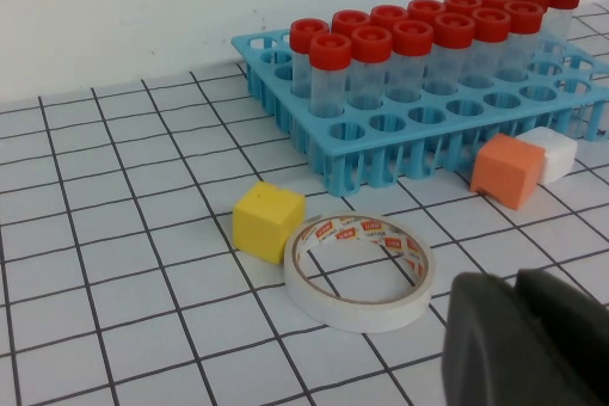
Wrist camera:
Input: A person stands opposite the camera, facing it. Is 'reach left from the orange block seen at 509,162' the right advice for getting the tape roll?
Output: no
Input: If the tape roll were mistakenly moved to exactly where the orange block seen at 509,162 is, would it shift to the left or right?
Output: right
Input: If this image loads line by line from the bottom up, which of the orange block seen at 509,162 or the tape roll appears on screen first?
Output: the tape roll
